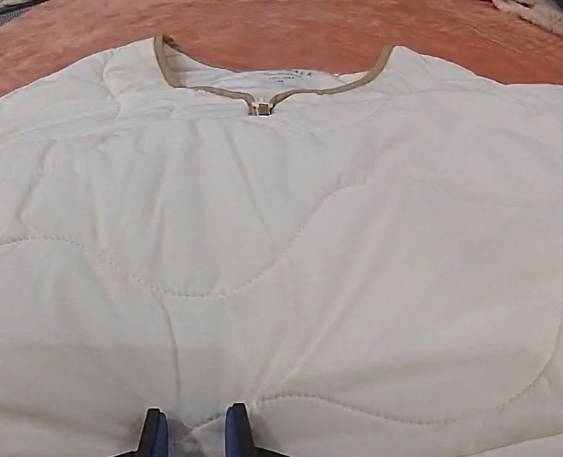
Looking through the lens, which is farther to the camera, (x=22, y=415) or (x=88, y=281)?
(x=88, y=281)

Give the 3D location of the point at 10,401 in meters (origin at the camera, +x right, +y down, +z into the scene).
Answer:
(-0.073, 0.046, 0.098)

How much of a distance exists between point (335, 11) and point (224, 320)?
0.589 m

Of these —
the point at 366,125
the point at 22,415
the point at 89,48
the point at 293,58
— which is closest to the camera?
the point at 22,415

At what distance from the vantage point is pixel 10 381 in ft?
0.333

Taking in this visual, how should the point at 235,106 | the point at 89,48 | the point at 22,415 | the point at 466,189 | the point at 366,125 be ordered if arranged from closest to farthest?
the point at 22,415, the point at 466,189, the point at 366,125, the point at 235,106, the point at 89,48

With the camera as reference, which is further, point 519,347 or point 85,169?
point 85,169

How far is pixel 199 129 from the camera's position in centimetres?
19.2

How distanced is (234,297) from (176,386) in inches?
1.27

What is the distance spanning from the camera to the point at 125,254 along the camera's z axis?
13.8 cm

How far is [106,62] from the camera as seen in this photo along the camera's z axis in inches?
11.78

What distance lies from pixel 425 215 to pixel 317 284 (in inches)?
1.91

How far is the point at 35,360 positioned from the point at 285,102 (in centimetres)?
19.9

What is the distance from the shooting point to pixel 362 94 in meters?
0.263

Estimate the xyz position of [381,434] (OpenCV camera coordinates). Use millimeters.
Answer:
(27, 50, 103)

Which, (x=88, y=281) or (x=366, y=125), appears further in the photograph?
(x=366, y=125)

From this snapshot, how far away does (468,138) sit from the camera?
187 millimetres

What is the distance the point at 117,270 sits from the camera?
134 mm

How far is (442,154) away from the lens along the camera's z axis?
17.8cm

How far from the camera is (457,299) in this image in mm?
127

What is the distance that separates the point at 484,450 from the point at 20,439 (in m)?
0.123

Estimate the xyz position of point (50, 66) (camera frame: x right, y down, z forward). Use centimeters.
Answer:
(-25.1, -19.8, 44.0)

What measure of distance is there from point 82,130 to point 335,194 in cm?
15.1
